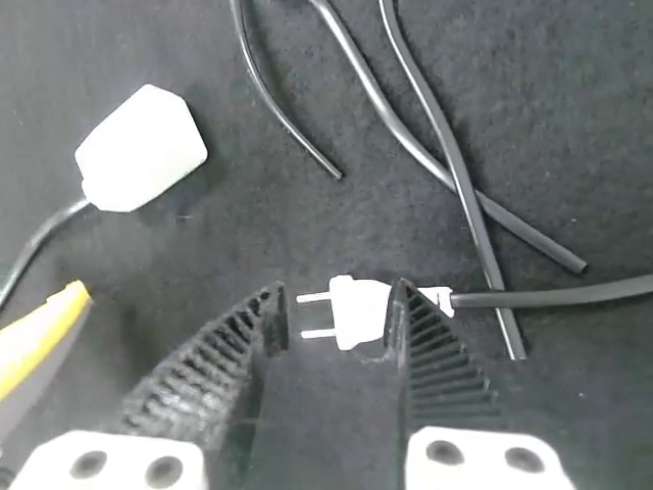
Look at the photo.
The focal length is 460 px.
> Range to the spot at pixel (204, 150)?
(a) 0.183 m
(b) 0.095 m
a
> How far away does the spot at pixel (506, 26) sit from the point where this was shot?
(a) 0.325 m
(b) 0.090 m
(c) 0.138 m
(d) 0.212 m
c
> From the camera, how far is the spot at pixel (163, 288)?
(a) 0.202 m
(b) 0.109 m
a
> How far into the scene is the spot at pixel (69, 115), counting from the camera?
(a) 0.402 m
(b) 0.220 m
b
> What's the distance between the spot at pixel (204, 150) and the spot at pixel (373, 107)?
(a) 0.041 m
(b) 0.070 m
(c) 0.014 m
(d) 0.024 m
b
